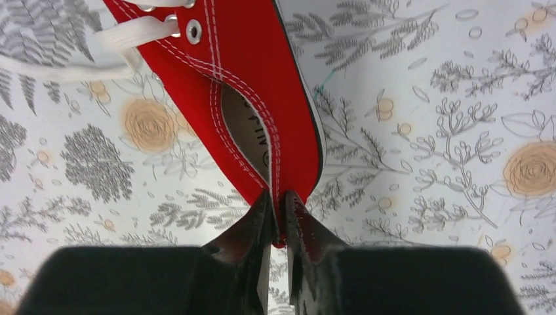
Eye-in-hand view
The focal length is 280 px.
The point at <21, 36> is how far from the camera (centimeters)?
18.8 cm
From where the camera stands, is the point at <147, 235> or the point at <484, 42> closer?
The point at <484, 42>
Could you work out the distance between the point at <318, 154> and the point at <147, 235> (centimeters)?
17.1 cm
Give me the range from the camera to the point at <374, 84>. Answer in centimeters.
17.4 cm
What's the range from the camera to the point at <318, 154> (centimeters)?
15.1 cm
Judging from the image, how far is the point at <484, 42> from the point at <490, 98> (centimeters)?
3.3 cm
